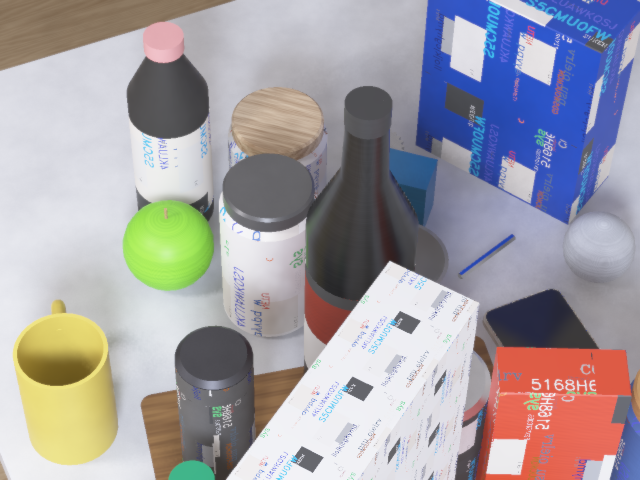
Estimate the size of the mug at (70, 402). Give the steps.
Actual size ≈ 11.7 cm
Edges: (51, 305), (82, 463)
Apparent size = √((82 - 51)² + (463 - 305)²) = 161 px
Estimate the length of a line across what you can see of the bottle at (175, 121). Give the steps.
Actual size ≈ 6.1 cm
Edges: (129, 124), (209, 120)
Apparent size = √((209 - 129)² + (124 - 120)²) = 80 px
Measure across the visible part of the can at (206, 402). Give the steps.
Actual size ≈ 5.2 cm
Edges: (178, 403), (254, 402)
Apparent size = √((254 - 178)² + (403 - 402)²) = 76 px
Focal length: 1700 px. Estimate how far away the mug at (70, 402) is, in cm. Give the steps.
Distance from the camera = focal length × actual size / apparent size = 1700 × 11.7 / 161 = 123.5 cm
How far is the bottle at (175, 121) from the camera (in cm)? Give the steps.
Distance from the camera = focal length × actual size / apparent size = 1700 × 6.1 / 80 = 129.6 cm
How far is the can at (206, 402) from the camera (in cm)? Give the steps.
Distance from the camera = focal length × actual size / apparent size = 1700 × 5.2 / 76 = 116.3 cm
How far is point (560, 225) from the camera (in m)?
1.391
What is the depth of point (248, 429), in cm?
117.9
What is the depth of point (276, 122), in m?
1.328
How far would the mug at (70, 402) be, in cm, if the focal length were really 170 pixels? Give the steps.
Distance from the camera = focal length × actual size / apparent size = 170 × 11.7 / 161 = 12.4 cm
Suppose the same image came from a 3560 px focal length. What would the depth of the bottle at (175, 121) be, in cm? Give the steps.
Distance from the camera = focal length × actual size / apparent size = 3560 × 6.1 / 80 = 271.4 cm
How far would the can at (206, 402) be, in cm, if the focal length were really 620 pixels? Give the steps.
Distance from the camera = focal length × actual size / apparent size = 620 × 5.2 / 76 = 42.4 cm
